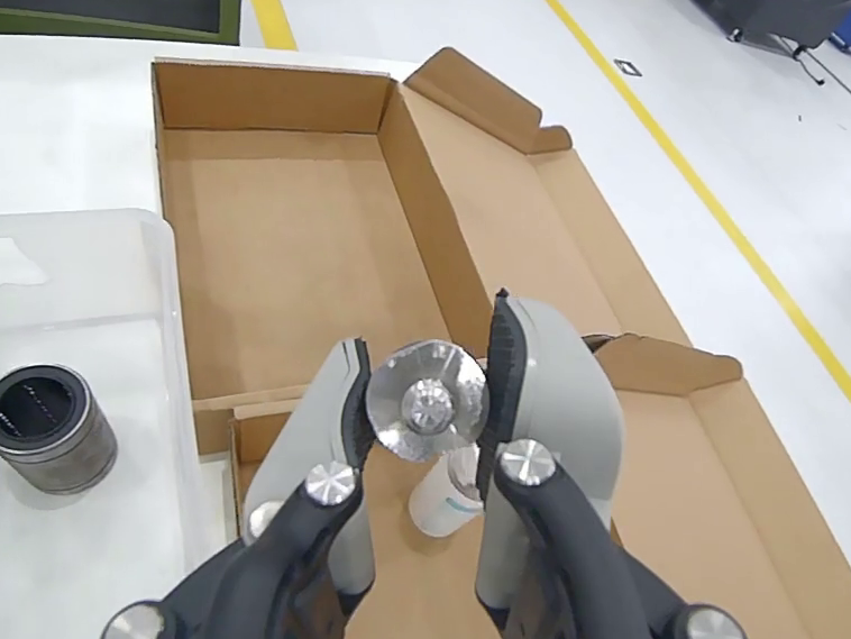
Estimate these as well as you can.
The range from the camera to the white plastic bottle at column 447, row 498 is 12.0 inches.
